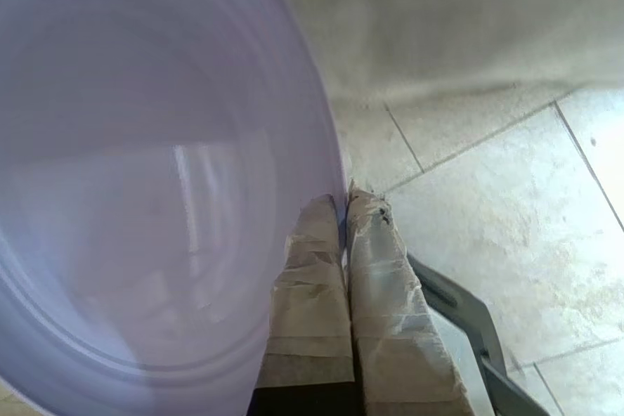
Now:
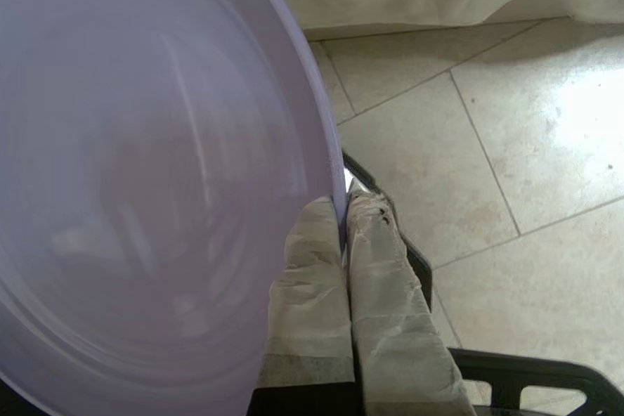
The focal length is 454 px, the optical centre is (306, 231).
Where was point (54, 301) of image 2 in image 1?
out of view
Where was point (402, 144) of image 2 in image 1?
[490, 205]
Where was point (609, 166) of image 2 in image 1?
out of view
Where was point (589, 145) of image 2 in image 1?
out of view
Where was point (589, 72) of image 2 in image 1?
out of view
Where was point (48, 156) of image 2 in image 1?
out of view
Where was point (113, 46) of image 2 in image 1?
out of view
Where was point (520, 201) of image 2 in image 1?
out of view
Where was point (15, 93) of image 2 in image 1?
out of view
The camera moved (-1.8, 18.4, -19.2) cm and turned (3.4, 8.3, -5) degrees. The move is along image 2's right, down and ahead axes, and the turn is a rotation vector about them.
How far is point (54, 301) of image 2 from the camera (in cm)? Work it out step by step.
Match in image 1: out of view, so can't triangulate
Estimated depth: about 19.9 cm
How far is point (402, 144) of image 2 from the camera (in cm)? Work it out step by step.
Match in image 1: (490, 205)
Lens distortion: small
With the camera's turn undone = (490, 205) rotated by (-3.4, -8.3, 5) degrees = (417, 245)
Shift in y = 245 - 144 = 101 px
Pixels from centre = 245 - 231 = 14 px
Depth = (focal length * move down - pixels from centre * move ahead) / shift = (454 * 18.4 - 14 * (-19.2)) / 101 = (8353.6 - (-268.8)) / 101 = 8622.4 / 101 = 85.4 cm
